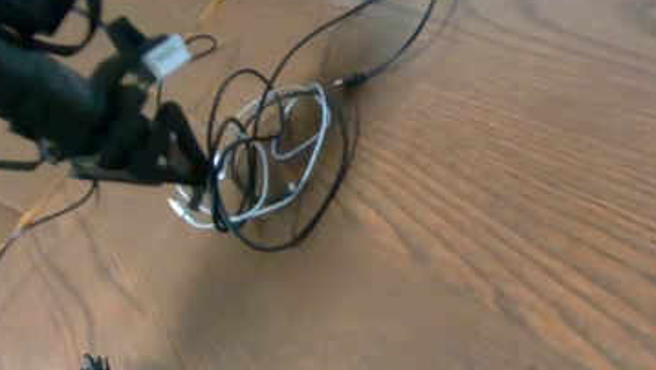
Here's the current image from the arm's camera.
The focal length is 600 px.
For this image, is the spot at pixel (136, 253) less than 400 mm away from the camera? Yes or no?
no
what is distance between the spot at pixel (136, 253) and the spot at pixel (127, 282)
38 mm
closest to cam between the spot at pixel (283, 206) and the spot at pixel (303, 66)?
the spot at pixel (283, 206)
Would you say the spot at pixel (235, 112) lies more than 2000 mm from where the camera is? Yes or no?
no
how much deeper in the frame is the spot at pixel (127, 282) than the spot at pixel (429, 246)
236 mm
